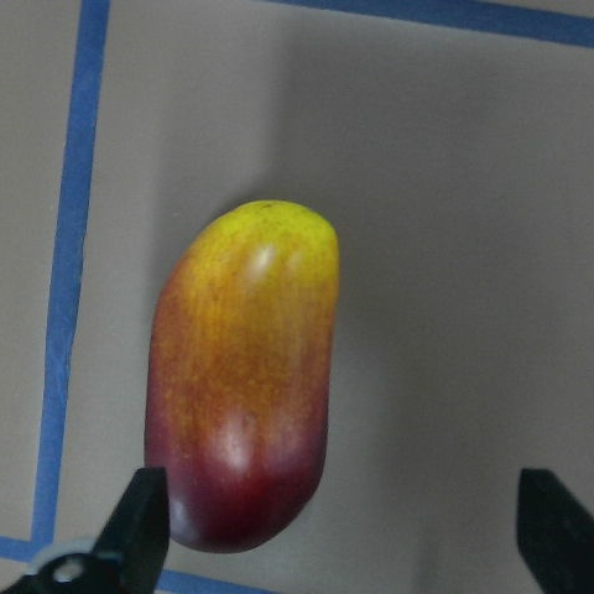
To grasp the smooth red-to-yellow oval mango, what opening width is needed?
(A) 0.11 m (B) 0.06 m (C) 0.22 m
(B) 0.06 m
Please estimate the real-world length of the smooth red-to-yellow oval mango, taking its longest visible dimension.
(A) 0.11 m (B) 0.06 m
(A) 0.11 m
Give the depth of the smooth red-to-yellow oval mango relative to the camera.
(A) 0.17 m (B) 0.08 m
(A) 0.17 m
